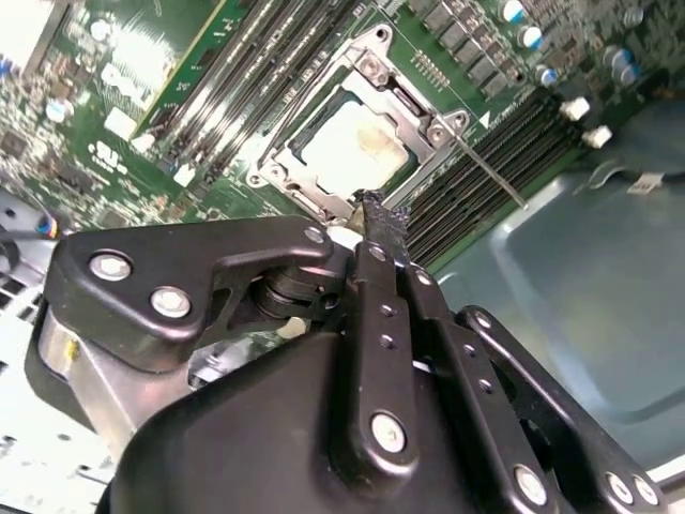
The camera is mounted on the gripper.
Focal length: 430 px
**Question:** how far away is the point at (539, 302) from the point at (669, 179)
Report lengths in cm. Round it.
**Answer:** 7 centimetres

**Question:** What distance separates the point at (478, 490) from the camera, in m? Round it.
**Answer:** It's about 0.07 metres away.

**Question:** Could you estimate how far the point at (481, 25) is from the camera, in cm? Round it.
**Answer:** It's 19 centimetres away.

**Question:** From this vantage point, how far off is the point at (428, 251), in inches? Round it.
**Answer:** It's 10 inches away.

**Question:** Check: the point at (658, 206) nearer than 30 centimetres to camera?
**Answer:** Yes.

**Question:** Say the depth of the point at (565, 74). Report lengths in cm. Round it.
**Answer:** About 20 centimetres from the camera.

